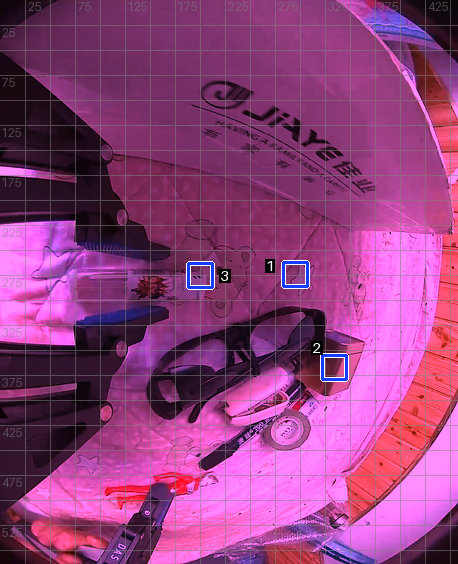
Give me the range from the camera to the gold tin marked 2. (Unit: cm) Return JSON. {"estimate_cm": 15.7}
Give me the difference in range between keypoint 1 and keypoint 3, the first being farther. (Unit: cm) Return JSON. {"estimate_cm": 4.0}
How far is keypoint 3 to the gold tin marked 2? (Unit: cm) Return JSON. {"estimate_cm": 13.6}
